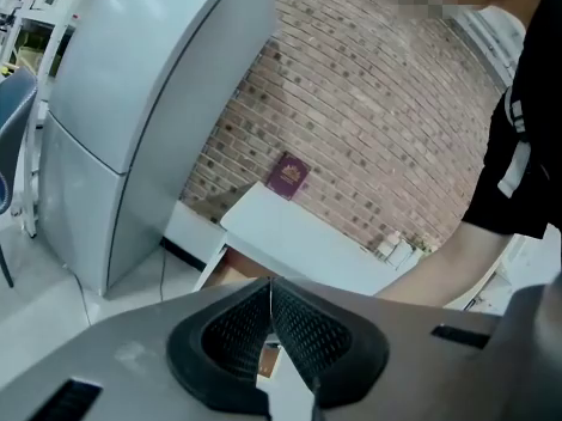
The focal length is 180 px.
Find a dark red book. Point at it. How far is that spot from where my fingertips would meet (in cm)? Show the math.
Where the fingertips would meet: at (278, 271), depth: about 11.0 cm
Dark red book: at (291, 170), depth: about 92.4 cm
Forward = object depth - fingertip depth = 92.4 - 11.0 = 81.4 cm
Right of the fingertips: about 11.9 cm
Down from the fingertips: about -14.5 cm
Total distance = sqrt(forward^2 + right^2 + down^2) = sqrt(81.4^2 + 11.9^2 + (-14.5)^2) = 83.5 cm
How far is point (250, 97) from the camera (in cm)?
90.2
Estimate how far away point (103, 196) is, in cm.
44.4
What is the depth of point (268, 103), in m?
0.90
